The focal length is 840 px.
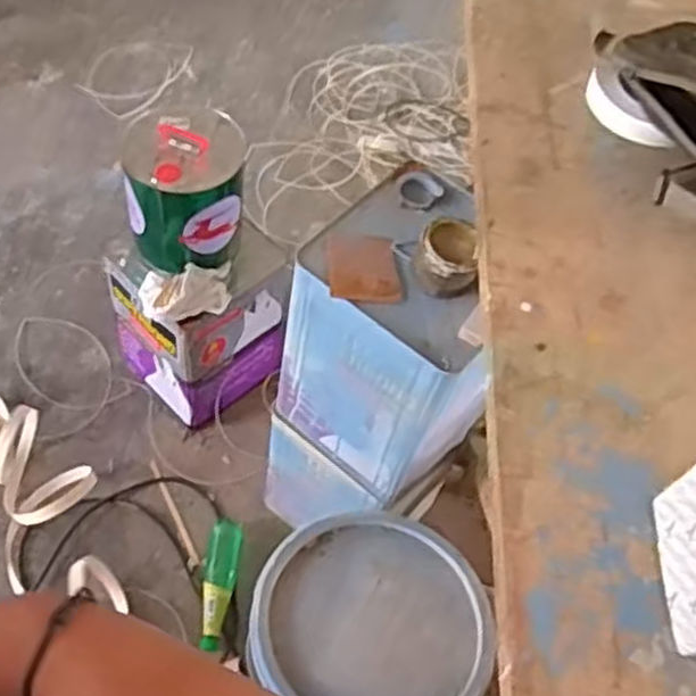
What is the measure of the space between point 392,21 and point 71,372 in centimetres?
144.1

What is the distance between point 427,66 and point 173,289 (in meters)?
1.274

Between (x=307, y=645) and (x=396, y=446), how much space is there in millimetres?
281

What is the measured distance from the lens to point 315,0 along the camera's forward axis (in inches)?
95.31

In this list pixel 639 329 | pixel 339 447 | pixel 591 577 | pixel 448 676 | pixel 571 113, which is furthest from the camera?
pixel 339 447

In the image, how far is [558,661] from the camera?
23.68 inches

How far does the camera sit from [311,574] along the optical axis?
111.0cm

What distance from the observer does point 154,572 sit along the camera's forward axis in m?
1.445

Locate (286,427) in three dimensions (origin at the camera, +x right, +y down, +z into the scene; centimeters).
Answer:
(-9.7, 12.0, 126.5)

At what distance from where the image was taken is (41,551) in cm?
144.2

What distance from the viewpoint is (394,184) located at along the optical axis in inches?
41.61

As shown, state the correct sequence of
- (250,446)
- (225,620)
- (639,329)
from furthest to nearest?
(250,446) > (225,620) > (639,329)

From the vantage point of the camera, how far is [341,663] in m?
1.057

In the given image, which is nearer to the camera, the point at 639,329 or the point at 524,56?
the point at 639,329

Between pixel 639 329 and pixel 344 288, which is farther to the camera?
pixel 344 288

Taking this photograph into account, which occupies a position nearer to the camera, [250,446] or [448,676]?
[448,676]

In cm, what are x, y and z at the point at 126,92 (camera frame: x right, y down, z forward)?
(-57.5, -65.9, 214.0)

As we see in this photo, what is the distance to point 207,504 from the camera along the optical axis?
151.4 centimetres

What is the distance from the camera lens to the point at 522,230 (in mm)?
817

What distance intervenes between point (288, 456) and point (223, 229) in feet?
1.234

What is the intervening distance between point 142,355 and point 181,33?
115.5cm

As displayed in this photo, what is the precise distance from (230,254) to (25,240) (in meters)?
0.673

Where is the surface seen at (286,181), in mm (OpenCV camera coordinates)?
(-151, -392, 1988)
